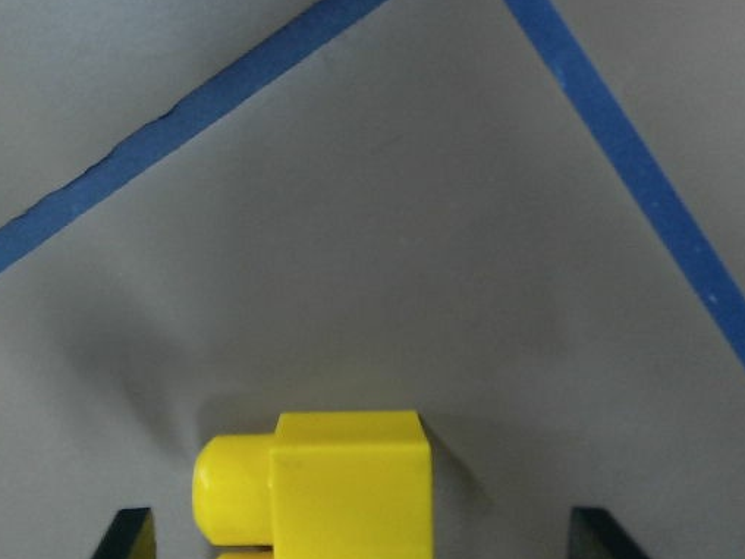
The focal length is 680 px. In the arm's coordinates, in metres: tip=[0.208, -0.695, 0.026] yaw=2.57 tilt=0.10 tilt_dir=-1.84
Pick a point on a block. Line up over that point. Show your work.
Block: at (332, 509)
Spot straight below the gripper: (366, 519)
Gap right in the image: about -0.007 m
Gap up in the image: about 0.002 m
Image right, in the arm's axes = (cos(yaw), sin(yaw)) = (cos(2.57), sin(2.57)) = (-0.841, 0.541)
Image up, in the arm's axes = (-sin(yaw), cos(yaw)) = (-0.541, -0.841)
Move = gap right * image right + gap up * image up = -0.007 * (-0.841, 0.541) + 0.002 * (-0.541, -0.841) = (0.005, -0.005) m
Goal = tip + move = (0.208, -0.695) + (0.005, -0.005) = (0.213, -0.700) m
Distance to move = sqrt(0.005^2 + (-0.005)^2) = 0.007 m
Lined up before the move (within 0.02 m)? 0.007 < 0.02, so yes
